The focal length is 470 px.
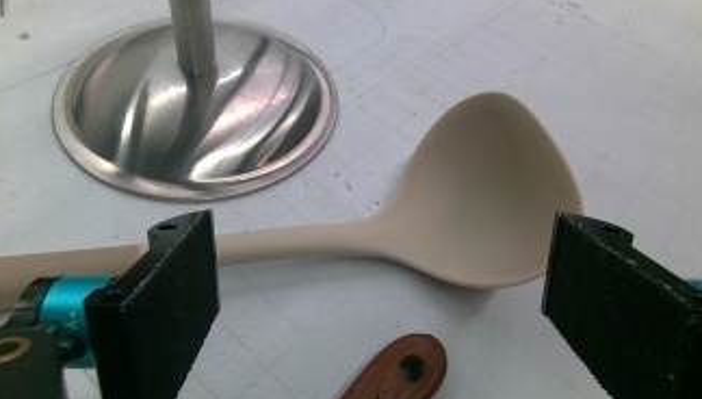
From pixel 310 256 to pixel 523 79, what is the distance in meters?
0.20

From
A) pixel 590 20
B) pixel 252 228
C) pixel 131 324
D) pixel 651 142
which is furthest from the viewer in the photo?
pixel 590 20

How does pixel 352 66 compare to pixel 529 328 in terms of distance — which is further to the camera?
pixel 352 66

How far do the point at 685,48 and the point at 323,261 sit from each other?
0.34 metres

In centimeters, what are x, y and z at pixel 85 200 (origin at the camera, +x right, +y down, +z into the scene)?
(-11.8, 0.1, 20.5)

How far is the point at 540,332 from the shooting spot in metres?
0.20

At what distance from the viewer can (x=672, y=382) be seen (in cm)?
6.9

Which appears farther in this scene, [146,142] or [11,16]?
[11,16]

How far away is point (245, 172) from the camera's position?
0.737ft

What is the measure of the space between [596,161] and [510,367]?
0.474 ft

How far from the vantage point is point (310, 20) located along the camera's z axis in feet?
1.04

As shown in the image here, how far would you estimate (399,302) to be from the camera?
19.7cm

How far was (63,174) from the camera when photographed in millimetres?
212

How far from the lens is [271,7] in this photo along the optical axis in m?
0.32

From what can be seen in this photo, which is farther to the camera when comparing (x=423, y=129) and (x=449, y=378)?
(x=423, y=129)

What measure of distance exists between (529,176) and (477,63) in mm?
146

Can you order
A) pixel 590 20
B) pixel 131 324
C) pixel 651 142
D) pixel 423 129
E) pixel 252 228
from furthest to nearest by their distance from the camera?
pixel 590 20
pixel 651 142
pixel 423 129
pixel 252 228
pixel 131 324

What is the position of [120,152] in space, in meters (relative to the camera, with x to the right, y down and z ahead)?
(-0.110, -0.022, 0.220)

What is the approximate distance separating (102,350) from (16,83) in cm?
24.2

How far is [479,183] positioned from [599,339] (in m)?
0.13

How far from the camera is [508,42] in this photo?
0.34 metres

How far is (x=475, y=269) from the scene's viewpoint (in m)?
0.19

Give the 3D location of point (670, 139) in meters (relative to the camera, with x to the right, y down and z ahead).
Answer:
(0.196, -0.036, 0.294)
